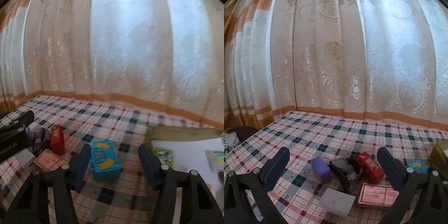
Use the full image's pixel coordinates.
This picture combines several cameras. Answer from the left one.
How far off is the open olive-walled box at x=182, y=134 from whoever took this picture?
It's roughly 20.1 cm from the lens.
I'm wondering how far the surface at x=135, y=144 is from the open olive-walled box at x=182, y=134.
Looks like 11.4 cm.
What's the depth of the surface at x=59, y=171 in this frame?
Depth: 5.9 cm.
